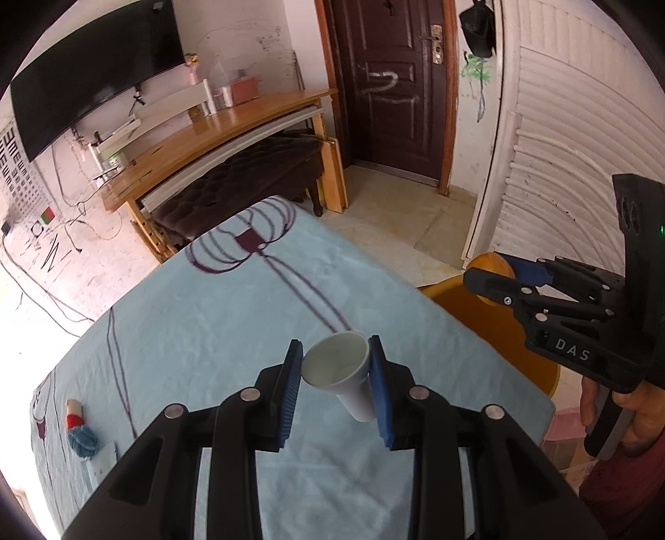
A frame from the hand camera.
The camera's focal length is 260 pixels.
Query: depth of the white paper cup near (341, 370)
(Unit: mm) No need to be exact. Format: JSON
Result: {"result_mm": 113}
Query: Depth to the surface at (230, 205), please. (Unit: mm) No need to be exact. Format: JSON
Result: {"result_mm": 903}
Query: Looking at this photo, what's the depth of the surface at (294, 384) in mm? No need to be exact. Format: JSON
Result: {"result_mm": 92}
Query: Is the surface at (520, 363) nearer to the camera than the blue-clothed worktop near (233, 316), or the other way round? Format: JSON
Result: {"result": "blue-clothed worktop near (233, 316)"}
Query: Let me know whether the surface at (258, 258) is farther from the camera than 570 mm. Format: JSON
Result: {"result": false}
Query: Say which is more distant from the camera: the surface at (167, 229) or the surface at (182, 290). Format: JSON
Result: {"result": "surface at (167, 229)"}
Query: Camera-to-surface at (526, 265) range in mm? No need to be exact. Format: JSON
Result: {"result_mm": 156}
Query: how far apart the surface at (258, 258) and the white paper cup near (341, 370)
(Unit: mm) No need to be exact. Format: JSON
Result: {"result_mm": 172}
